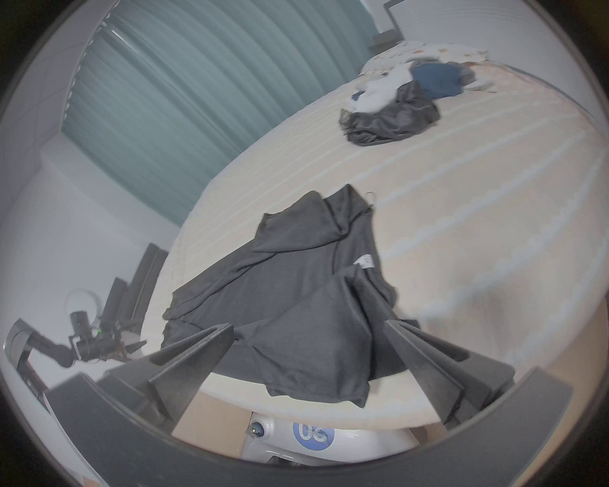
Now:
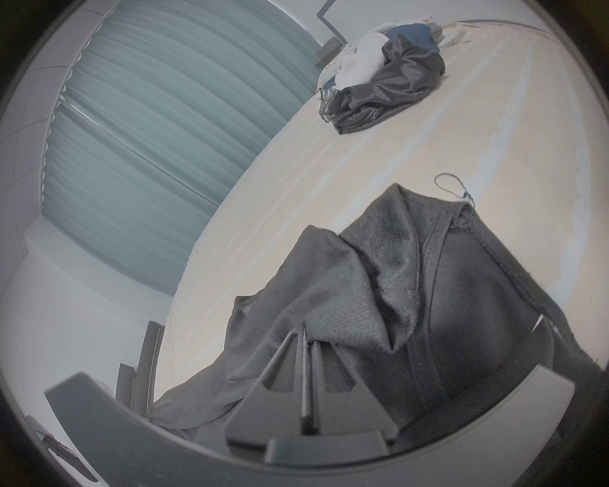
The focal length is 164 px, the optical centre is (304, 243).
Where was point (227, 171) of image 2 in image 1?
[256, 123]
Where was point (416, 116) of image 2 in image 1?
[389, 151]
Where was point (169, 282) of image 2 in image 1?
[176, 210]
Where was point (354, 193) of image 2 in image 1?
[332, 186]
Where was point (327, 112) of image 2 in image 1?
[344, 123]
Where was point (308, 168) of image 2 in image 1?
[319, 158]
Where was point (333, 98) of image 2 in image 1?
[348, 118]
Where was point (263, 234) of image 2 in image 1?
[279, 192]
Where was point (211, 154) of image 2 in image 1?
[245, 104]
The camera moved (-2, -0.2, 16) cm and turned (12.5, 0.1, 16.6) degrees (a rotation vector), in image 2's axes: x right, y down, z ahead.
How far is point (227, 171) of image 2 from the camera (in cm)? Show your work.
In image 1: (256, 123)
Lens distortion: too large to triangulate
Depth by eye ~ 127.8 cm
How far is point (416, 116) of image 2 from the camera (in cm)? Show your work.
In image 1: (389, 151)
Lens distortion: too large to triangulate
Depth by eye ~ 13.9 cm
